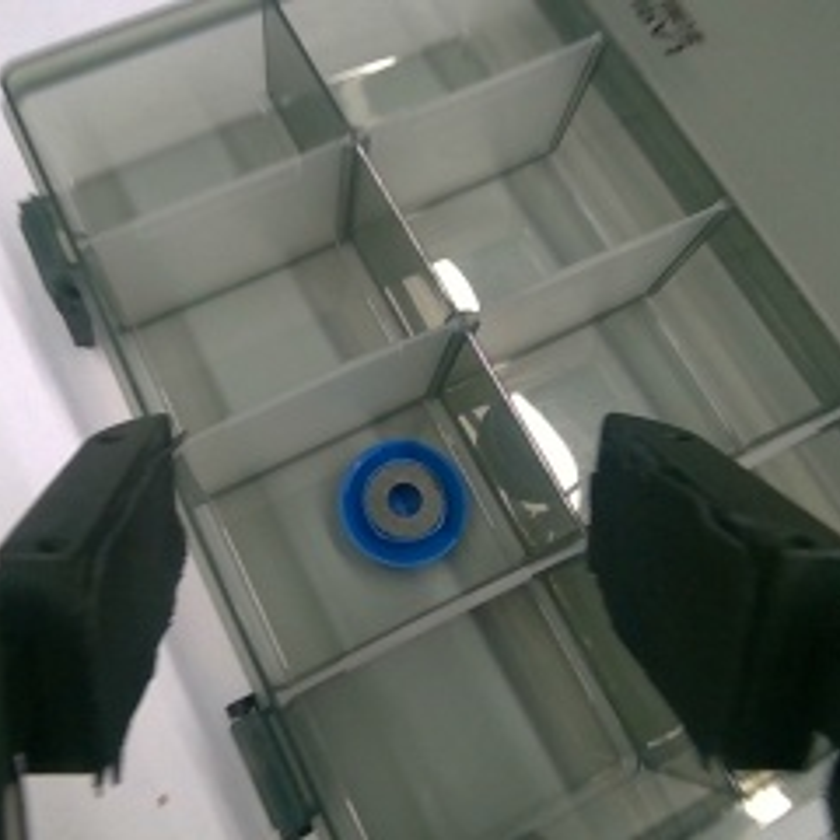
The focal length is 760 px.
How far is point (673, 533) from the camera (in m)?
0.08
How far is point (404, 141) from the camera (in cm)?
17.2
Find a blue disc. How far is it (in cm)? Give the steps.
Location: (404, 533)
Edges: (402, 442), (402, 568)
Size in pixels = 568 - 442 = 126 px
True size: about 2.9 cm
Distance from the camera = focal length * true size / size in pixels = 760 * 2.9 / 126 = 17.5 cm
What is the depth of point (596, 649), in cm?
16.9
